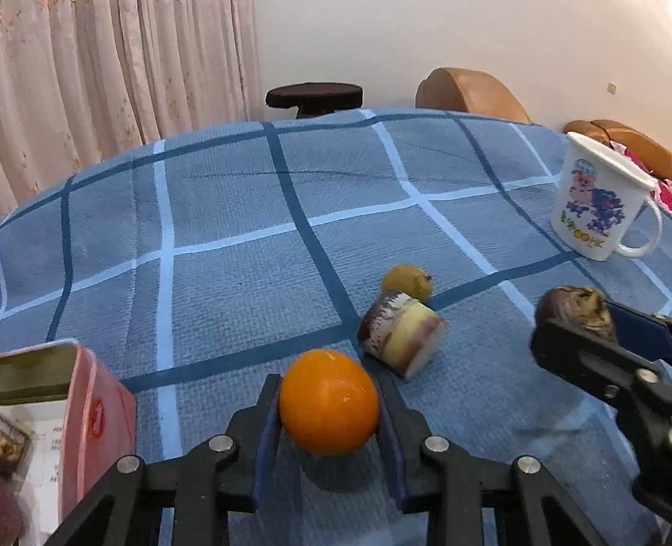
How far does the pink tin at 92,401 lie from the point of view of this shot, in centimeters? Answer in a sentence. The depth of the pink tin at 92,401 is 9.0 cm.
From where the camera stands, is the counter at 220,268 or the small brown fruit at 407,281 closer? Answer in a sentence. Comparing how far the counter at 220,268 and the small brown fruit at 407,281 are from the camera, the nearer is the small brown fruit.
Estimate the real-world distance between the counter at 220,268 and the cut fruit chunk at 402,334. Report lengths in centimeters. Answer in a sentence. Measured in 3D, the distance from the counter at 220,268 to the cut fruit chunk at 402,334 is 13.1 cm.
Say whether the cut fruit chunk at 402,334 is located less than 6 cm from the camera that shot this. No
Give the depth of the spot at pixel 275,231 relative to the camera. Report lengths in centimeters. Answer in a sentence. From where the picture was taken, the spot at pixel 275,231 is about 23.3 cm away.
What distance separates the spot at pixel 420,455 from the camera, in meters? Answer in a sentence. The spot at pixel 420,455 is at a depth of 0.072 m.
